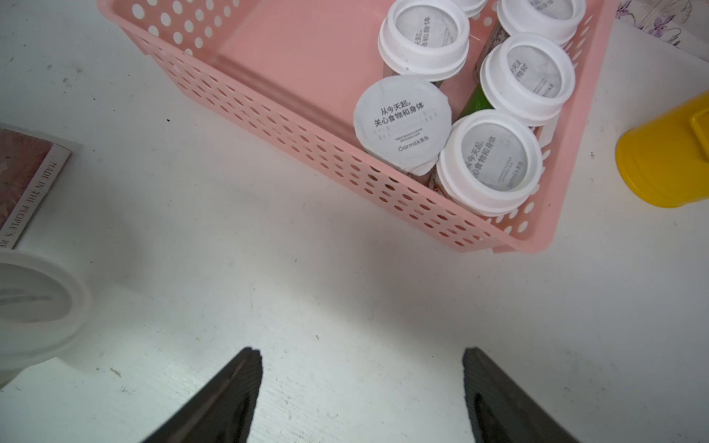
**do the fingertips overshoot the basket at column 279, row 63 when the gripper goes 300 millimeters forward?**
yes

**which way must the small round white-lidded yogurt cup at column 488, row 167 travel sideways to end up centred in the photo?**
left

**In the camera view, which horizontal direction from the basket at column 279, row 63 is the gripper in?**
right

